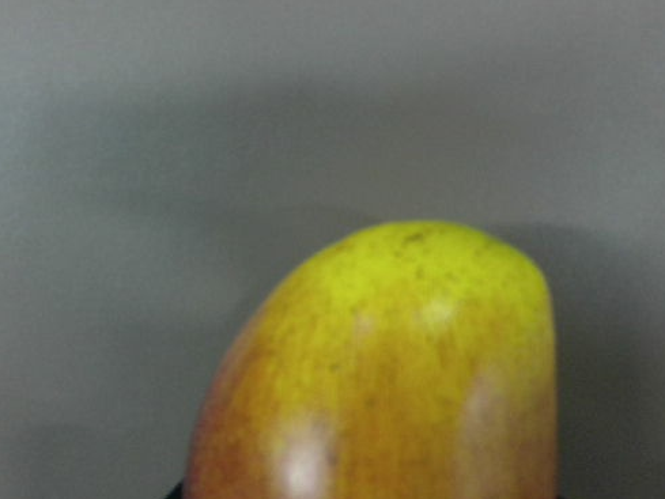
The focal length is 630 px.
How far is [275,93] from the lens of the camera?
0.453 ft

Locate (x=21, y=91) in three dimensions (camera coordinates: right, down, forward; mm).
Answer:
(-73, -37, 142)

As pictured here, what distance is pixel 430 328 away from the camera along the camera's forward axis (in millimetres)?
104

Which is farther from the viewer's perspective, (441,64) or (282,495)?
(441,64)

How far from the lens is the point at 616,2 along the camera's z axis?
0.131 metres

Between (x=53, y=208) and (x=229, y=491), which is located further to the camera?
(x=53, y=208)

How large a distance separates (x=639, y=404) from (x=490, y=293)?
0.057 metres

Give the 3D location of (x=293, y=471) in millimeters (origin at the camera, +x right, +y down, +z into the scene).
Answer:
(-6, 35, 100)

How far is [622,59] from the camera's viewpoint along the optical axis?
0.434 feet

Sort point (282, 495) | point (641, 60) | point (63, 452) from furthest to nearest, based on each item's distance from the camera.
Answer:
point (63, 452)
point (641, 60)
point (282, 495)

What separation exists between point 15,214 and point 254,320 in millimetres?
69

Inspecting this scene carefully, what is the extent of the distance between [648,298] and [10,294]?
145 millimetres

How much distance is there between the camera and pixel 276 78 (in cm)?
13.8

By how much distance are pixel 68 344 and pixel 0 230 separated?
32 mm

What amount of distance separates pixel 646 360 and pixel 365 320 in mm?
71

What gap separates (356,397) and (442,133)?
6.3 centimetres

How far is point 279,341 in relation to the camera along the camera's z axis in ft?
0.361

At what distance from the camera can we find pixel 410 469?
0.322 ft

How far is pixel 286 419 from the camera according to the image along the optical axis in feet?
0.338

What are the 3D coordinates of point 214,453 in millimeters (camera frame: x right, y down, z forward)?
(-21, 36, 111)

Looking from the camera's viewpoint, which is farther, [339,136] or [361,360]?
[339,136]

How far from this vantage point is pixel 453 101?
0.136 meters

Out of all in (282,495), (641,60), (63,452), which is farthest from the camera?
(63,452)
